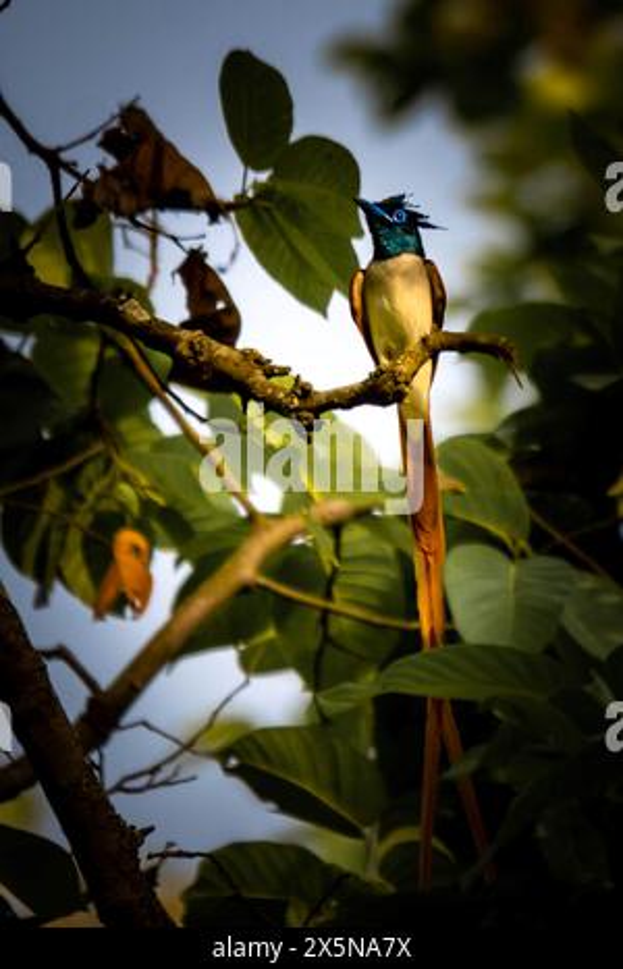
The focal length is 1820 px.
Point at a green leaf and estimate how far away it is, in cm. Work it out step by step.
Pixel: (457, 677)
Edge pixels: (322, 694), (561, 667)
Size in pixels = sqrt((561 - 322)^2 + (694 - 667)^2) = 241 px
Actual size: about 11.5 cm
Depth = focal length * actual size / size in pixels = 1820 * 11.5 / 241 = 86.8 cm
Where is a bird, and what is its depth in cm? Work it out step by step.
Pixel: (393, 330)
Edge pixels: (393, 200), (430, 884)
Size in pixels = sqrt((430 - 393)^2 + (884 - 200)^2) = 685 px
Actual size: about 40.4 cm
Depth = focal length * actual size / size in pixels = 1820 * 40.4 / 685 = 107.3 cm
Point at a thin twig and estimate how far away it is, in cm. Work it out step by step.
Pixel: (190, 430)
Edge pixels: (119, 339), (256, 517)
Size in pixels = sqrt((256 - 119)^2 + (517 - 339)^2) = 225 px
Actual size: about 12.5 cm
Depth = focal length * actual size / size in pixels = 1820 * 12.5 / 225 = 101.1 cm
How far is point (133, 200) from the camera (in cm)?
95.6
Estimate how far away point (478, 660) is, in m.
0.873
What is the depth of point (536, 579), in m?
0.990
